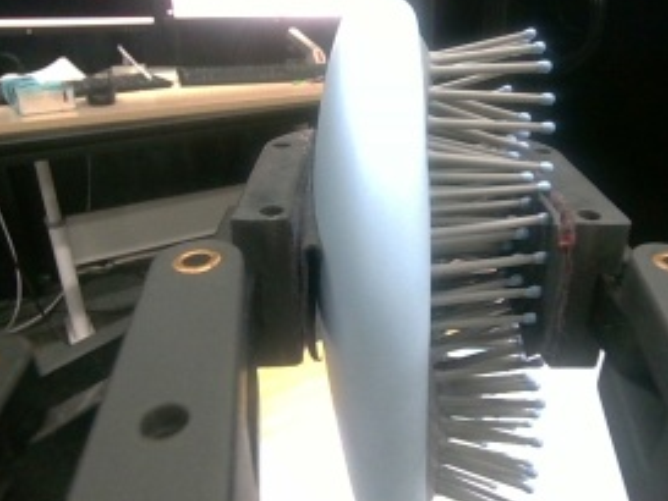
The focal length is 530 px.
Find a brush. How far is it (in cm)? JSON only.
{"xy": [380, 277], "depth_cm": 7.9}
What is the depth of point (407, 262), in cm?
7.9
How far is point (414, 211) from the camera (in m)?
0.080
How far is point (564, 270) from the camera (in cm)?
8.6
